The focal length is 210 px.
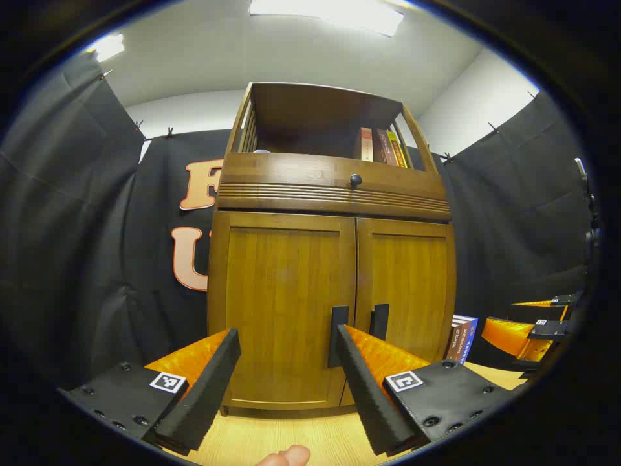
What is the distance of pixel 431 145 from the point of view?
1.515 metres

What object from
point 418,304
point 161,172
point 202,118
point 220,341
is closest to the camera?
point 220,341

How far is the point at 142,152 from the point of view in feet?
2.670

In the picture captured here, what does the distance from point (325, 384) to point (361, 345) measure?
322 mm

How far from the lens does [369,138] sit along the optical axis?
25.91 inches

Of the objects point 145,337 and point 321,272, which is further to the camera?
point 145,337

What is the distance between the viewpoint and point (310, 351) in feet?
1.058

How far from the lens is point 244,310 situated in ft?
1.049

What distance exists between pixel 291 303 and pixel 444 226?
1.349 feet

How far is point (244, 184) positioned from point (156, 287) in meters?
0.803

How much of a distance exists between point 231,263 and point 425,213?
438mm

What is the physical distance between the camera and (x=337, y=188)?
16.36 inches

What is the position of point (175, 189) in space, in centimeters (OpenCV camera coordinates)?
(-65.9, -25.2, 84.6)

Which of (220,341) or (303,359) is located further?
(303,359)

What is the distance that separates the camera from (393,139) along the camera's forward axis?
2.181ft

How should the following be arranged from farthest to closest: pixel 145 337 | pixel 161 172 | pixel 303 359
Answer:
pixel 161 172
pixel 145 337
pixel 303 359

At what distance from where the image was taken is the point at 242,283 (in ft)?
1.085

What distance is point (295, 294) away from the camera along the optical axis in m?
0.346

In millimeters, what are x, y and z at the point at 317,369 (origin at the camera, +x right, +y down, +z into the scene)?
(24, 292, 314)

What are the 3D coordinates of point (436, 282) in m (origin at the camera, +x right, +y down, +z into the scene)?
(0.299, 0.127, 0.407)

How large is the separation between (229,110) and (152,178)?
1.241m

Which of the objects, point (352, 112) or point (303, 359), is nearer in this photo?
point (303, 359)

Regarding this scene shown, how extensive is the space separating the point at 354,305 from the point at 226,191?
0.346m
